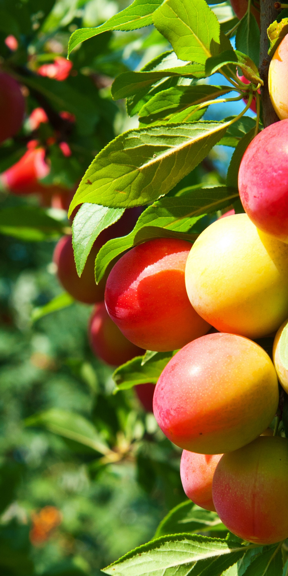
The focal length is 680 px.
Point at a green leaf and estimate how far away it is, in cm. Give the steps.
Pixel: (146, 163)
Edge pixels: (70, 204), (227, 124)
Span in pixels = √((227 - 70)² + (204 - 124)²) = 176 px
True span ≈ 4.9 cm
Depth = focal length · true span / span in pixels = 680 · 4.9 / 176 = 18.9 cm
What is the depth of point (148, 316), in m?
0.200
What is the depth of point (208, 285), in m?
0.183
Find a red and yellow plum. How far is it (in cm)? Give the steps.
Pixel: (216, 394)
Edge pixels: (163, 431), (268, 356)
Span in pixels = √((268 - 163)² + (431 - 356)²) = 129 px
True span ≈ 3.3 cm
Depth = focal length · true span / span in pixels = 680 · 3.3 / 129 = 17.4 cm
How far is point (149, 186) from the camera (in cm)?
19.4
